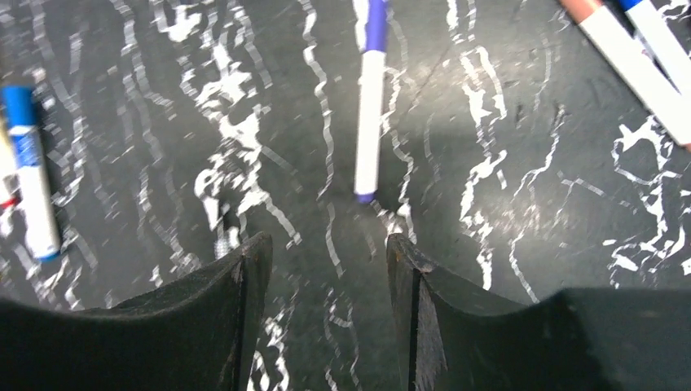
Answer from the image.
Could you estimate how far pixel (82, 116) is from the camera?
0.277 metres
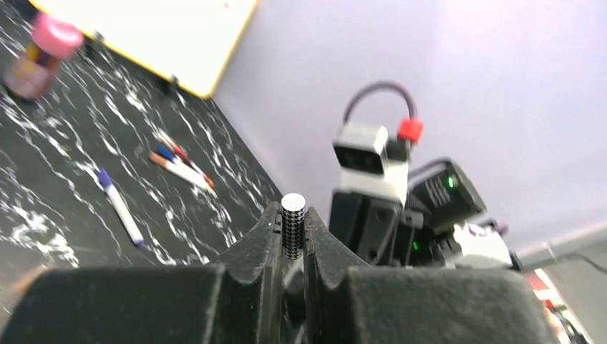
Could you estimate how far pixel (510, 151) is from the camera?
0.642 metres
